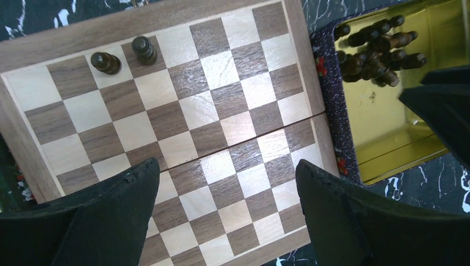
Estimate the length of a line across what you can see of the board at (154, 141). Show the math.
True size ≈ 29.2 cm
Edge pixels: (15, 156), (327, 123)
Size in the image = √((327 - 15)² + (156 - 123)²) = 314 px
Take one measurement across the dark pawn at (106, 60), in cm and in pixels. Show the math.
True size ≈ 1.4 cm
Edge pixels: (102, 71), (109, 54)
Size in the image = √((109 - 102)² + (71 - 54)²) = 18 px
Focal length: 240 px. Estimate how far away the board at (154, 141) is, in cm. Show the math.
Distance = focal length · true size / size in the image = 240 · 29.2 / 314 = 22.3 cm
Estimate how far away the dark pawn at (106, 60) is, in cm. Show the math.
Distance = focal length · true size / size in the image = 240 · 1.4 / 18 = 18.7 cm
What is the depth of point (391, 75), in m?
0.27
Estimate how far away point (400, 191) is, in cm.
32.8
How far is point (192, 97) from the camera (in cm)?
22.3
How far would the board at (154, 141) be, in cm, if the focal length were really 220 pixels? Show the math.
Distance = focal length · true size / size in the image = 220 · 29.2 / 314 = 20.5 cm
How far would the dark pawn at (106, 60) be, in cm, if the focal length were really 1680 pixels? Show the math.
Distance = focal length · true size / size in the image = 1680 · 1.4 / 18 = 130.7 cm
